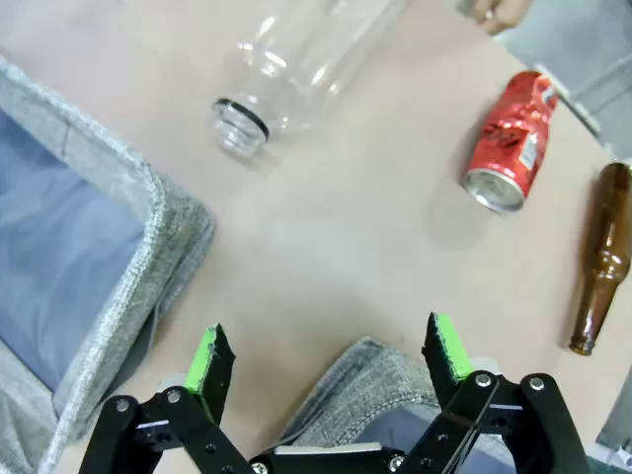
The brown bottle seen at (597, 262) is at a depth of 25.9cm.
The actual distance between the point at (477, 386) and the red can seen at (509, 143) is close to 20.7cm.
In camera coordinates, the point at (284, 262) has a depth of 25.1cm.
The camera sees the point at (16, 348) at a depth of 20.9cm.
